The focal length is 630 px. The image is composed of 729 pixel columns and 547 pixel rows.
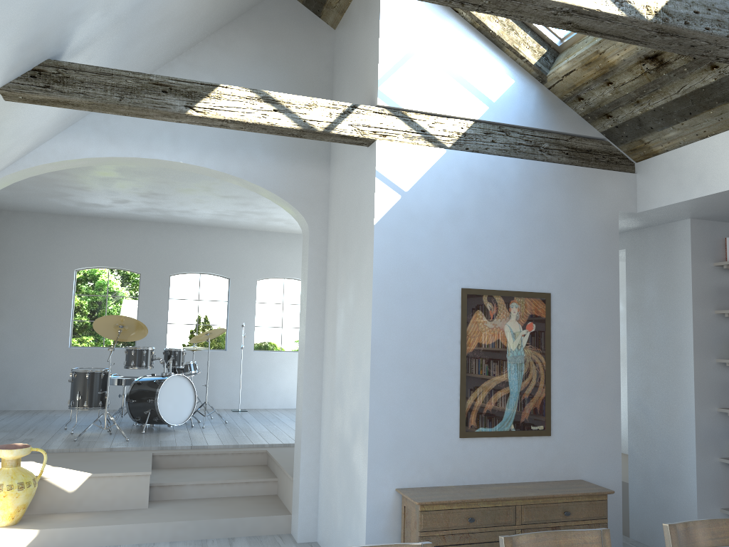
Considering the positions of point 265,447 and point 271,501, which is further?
point 265,447

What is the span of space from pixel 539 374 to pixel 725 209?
6.38ft

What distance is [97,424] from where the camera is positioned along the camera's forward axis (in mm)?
8112

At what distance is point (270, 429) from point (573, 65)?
569cm

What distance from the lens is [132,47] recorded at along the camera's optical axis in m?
4.51

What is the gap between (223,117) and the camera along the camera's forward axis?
410 centimetres

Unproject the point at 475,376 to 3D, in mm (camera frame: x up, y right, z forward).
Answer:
(-730, 790, 4478)

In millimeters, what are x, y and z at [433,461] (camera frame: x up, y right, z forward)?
(-1290, 471, 4326)

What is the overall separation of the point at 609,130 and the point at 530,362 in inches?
75.8

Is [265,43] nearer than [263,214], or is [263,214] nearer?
[265,43]

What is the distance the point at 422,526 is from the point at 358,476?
0.62m

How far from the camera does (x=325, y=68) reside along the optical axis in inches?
224

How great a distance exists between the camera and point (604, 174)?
4.98m

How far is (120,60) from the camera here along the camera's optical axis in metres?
4.55

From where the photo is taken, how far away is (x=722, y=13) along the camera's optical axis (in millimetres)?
2853

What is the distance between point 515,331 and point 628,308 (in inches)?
71.5

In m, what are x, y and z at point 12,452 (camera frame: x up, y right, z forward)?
(-1.41, -2.77, 4.96)

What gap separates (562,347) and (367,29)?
2.81 m

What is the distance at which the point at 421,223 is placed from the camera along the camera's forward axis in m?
4.46

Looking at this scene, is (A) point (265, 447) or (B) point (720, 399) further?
(A) point (265, 447)

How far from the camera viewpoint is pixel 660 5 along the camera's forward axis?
108 inches

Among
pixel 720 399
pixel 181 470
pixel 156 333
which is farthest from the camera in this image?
pixel 156 333

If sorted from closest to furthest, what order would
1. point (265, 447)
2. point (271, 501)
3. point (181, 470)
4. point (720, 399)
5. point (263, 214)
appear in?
point (720, 399) < point (271, 501) < point (181, 470) < point (265, 447) < point (263, 214)
